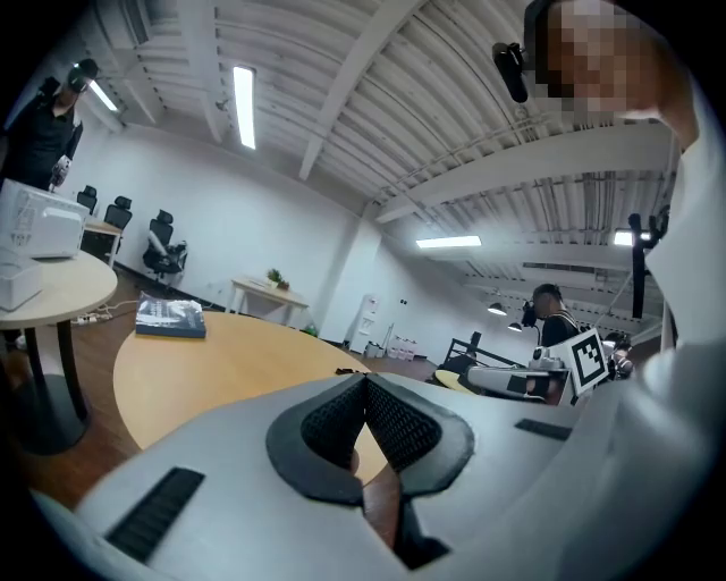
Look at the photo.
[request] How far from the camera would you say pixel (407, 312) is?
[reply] approx. 4.43 m
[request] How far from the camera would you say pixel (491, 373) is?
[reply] approx. 0.18 m
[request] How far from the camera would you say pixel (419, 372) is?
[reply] approx. 3.56 m
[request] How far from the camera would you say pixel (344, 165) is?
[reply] approx. 2.48 m
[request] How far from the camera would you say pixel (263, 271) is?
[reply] approx. 2.73 m
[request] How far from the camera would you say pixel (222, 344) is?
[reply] approx. 0.53 m
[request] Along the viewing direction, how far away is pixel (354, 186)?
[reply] approx. 3.03 m
